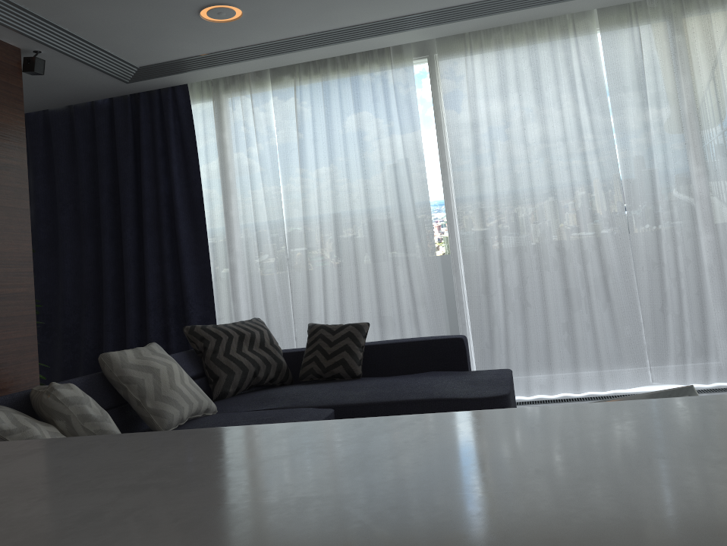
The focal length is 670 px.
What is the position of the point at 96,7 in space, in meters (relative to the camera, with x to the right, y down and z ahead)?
(-1.48, -1.47, 3.63)

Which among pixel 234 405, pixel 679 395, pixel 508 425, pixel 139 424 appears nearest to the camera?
pixel 508 425

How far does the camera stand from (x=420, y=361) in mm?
4131

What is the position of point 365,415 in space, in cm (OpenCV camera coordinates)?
(1, 69, 335)

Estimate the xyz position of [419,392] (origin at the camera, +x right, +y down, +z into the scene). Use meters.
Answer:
(0.28, 0.59, 3.40)

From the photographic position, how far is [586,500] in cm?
32

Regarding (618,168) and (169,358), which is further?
(618,168)

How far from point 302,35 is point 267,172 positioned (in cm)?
114

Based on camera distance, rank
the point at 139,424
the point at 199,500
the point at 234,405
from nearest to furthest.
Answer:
1. the point at 199,500
2. the point at 139,424
3. the point at 234,405

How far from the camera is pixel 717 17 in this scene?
14.1 feet

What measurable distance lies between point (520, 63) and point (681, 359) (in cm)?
224

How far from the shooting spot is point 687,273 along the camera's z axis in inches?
172

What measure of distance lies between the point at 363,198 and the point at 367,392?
182 cm

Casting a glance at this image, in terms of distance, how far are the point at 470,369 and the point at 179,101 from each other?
3.00 meters

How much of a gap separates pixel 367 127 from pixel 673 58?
6.98 ft

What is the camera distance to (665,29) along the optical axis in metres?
4.31

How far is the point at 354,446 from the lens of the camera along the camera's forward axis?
47 cm

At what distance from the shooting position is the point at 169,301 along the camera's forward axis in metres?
5.15

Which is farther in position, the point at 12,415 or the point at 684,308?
the point at 684,308

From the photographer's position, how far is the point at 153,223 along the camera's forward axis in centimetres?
519

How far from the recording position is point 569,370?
4510 millimetres

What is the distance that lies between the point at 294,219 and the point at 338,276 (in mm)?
552

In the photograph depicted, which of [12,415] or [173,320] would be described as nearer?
[12,415]
